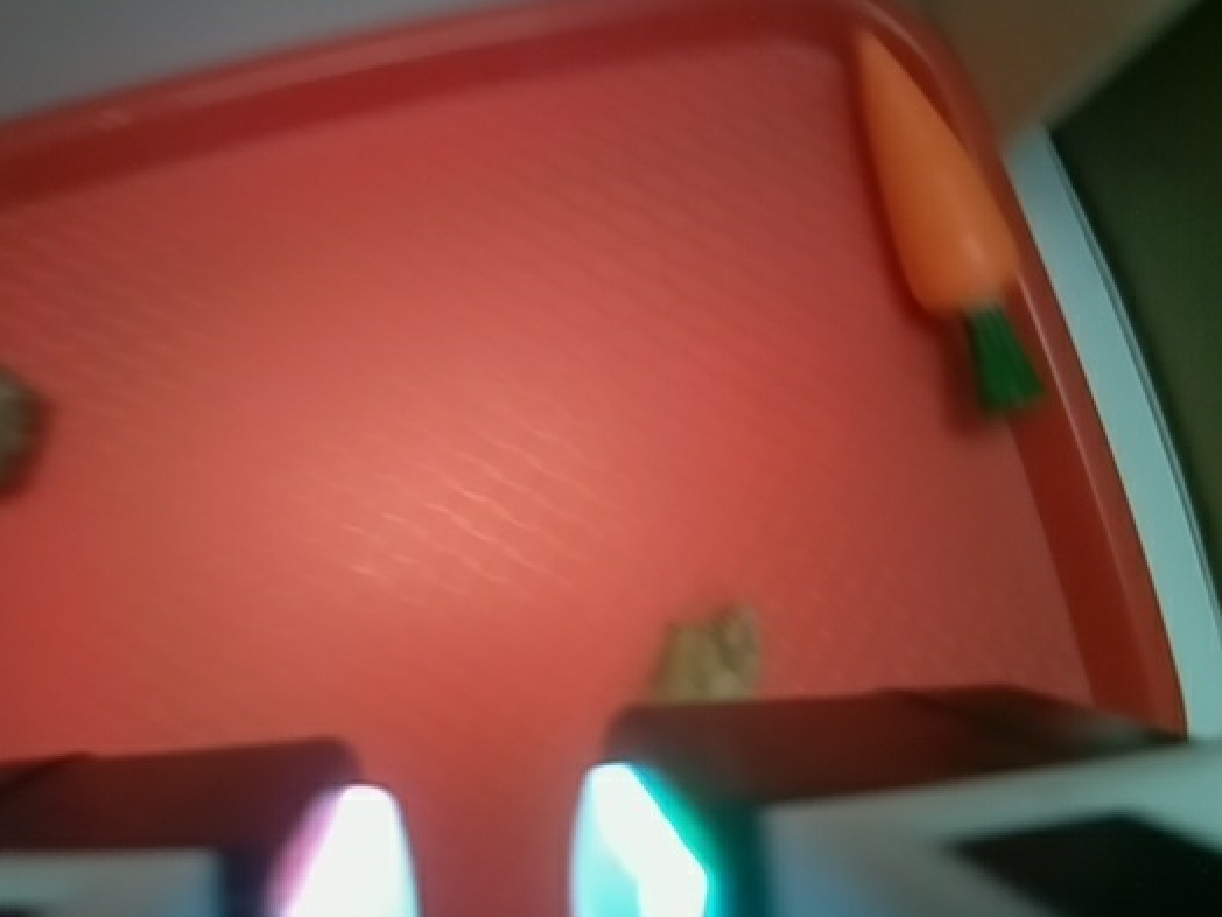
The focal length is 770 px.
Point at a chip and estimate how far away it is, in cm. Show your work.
Position in the image: (714, 652)
Endpoints: (661, 653), (759, 653)
Apparent span = 759 − 661 = 98 px
Real span ≈ 2.8 cm
Distance = focal length × real span ÷ apparent span = 770 × 2.8 ÷ 98 = 22.0 cm
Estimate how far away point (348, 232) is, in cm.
22.2
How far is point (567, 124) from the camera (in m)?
0.229
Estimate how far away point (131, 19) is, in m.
0.221
